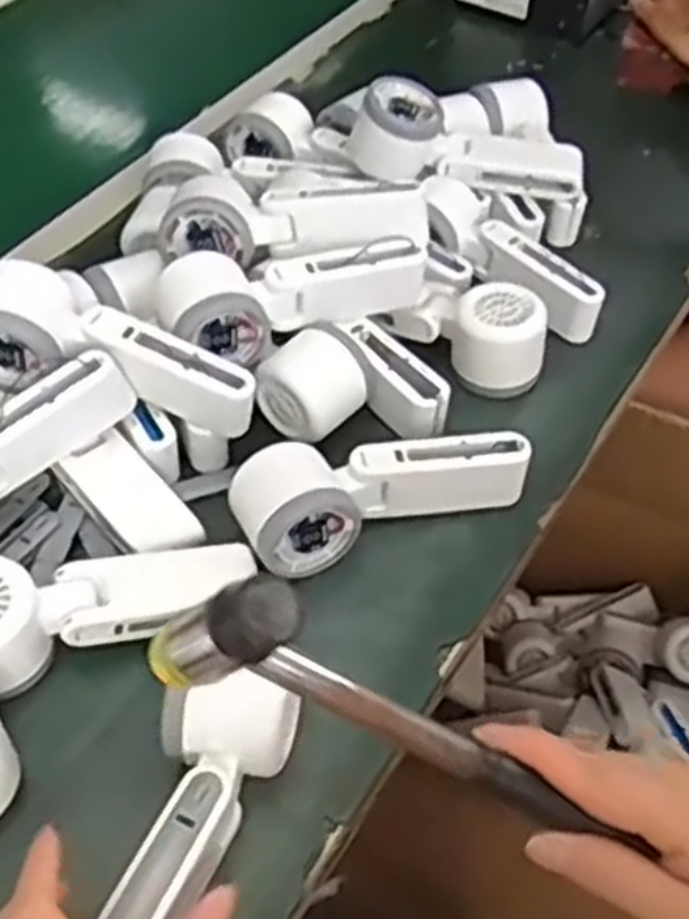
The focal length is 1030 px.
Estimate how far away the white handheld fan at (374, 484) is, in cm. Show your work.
Opposite edges: (245, 540), (528, 440)
Physical span ≈ 16.9 cm
Apparent span = sqrt((528 - 245)^2 + (540 - 440)^2) = 300 px
Depth = focal length * physical span / apparent span = 1030 * 16.9 / 300 = 58.0 cm
